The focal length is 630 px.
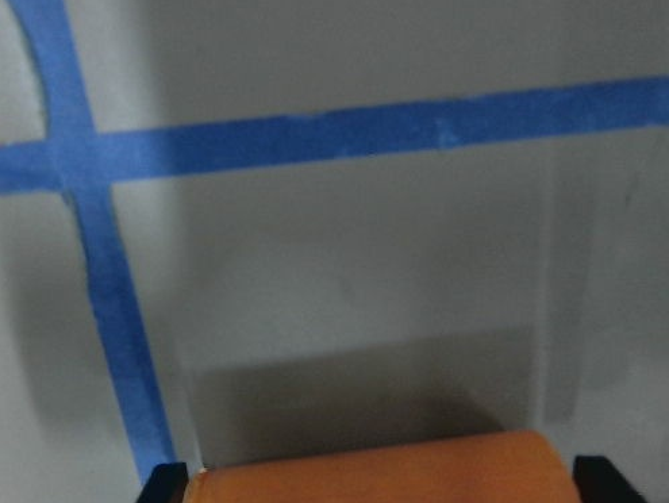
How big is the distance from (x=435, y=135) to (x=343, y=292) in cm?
3.9

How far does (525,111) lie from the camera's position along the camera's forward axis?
0.409 ft

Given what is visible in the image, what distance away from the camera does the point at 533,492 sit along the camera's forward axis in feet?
0.420

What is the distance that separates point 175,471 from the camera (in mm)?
140

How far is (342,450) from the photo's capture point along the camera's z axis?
15.6 centimetres

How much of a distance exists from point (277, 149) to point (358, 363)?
0.177 ft

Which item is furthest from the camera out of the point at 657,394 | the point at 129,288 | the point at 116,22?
the point at 657,394

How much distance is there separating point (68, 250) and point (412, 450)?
0.086 m

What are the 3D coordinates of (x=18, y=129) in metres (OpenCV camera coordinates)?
(-0.060, -0.023, 0.118)

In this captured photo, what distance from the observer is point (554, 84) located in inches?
4.84

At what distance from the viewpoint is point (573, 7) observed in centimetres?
11.7

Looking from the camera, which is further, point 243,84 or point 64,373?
point 64,373

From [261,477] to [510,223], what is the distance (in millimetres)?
76

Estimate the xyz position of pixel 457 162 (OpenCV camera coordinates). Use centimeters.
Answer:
(2.5, -1.8, 12.8)

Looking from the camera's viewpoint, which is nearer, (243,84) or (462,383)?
(243,84)

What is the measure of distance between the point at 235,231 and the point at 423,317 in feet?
0.153

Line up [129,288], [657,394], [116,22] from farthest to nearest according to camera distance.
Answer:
[657,394]
[129,288]
[116,22]

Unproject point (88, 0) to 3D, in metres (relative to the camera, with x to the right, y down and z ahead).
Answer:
(-0.043, -0.044, 0.110)

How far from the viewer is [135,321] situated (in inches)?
5.37

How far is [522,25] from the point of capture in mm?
118

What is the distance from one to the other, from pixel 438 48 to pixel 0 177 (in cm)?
8.8

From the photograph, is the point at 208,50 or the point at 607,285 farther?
the point at 607,285

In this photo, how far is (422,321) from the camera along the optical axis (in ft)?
0.468
